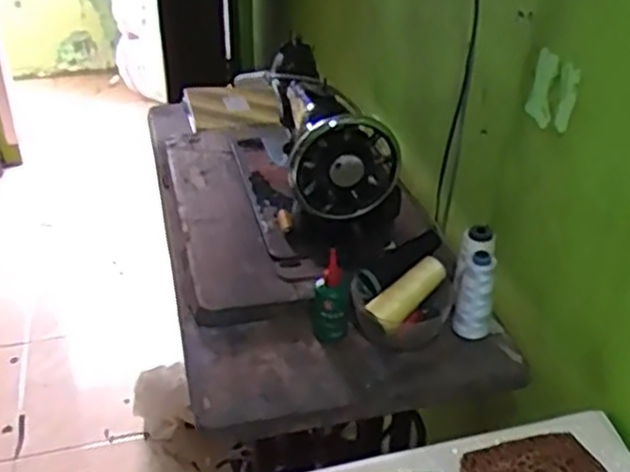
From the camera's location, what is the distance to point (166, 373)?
5.267 feet

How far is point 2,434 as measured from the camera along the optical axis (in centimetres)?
165.5

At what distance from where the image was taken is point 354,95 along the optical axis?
137.2 cm

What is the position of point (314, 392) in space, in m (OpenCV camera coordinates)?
(0.000, 0.173, 0.805)

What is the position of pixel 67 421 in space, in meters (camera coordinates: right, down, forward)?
(-0.564, 0.424, 1.686)

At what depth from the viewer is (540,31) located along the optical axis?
0.816 metres

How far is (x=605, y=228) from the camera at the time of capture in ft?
2.487

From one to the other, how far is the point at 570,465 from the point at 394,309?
0.854 ft

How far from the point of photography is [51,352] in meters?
1.897

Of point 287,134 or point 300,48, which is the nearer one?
point 300,48

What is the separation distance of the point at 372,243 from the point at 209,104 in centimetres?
55.4

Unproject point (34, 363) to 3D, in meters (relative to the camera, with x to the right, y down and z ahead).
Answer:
(-0.712, 0.325, 1.888)

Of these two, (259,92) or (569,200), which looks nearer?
(569,200)

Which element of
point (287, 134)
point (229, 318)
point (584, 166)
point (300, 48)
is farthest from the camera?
point (287, 134)

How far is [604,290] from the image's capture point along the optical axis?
0.772 metres

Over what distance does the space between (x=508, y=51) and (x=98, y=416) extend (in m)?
1.256

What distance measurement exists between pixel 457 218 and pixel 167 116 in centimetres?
62.9

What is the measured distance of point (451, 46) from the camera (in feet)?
3.851

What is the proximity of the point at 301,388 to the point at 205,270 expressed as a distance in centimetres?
22.4

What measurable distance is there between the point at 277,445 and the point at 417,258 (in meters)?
0.410

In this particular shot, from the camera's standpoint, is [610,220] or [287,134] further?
[287,134]

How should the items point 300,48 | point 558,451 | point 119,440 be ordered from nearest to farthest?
point 558,451 < point 300,48 < point 119,440

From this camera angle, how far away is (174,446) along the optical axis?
160.4cm
